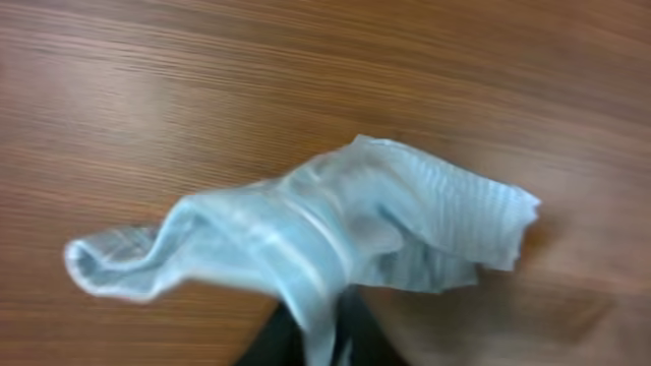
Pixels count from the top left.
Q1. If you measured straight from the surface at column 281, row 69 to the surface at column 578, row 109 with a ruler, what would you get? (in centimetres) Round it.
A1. about 25 centimetres

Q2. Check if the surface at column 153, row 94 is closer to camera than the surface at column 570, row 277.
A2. yes

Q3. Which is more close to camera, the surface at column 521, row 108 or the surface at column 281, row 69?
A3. the surface at column 281, row 69

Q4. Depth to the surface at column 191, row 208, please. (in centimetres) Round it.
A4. about 23 centimetres

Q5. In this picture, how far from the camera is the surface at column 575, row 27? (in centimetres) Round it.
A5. about 26 centimetres

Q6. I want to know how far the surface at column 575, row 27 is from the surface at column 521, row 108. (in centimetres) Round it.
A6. about 8 centimetres

